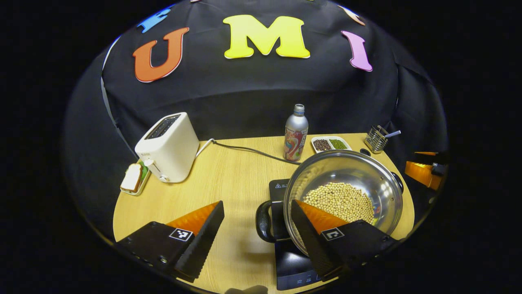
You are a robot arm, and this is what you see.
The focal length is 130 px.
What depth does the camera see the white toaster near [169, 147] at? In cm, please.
26.8cm

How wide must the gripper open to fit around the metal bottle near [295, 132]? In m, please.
0.057m

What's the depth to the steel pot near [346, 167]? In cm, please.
23.9cm

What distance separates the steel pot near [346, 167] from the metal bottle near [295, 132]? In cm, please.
15.5cm

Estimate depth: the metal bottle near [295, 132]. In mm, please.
309mm

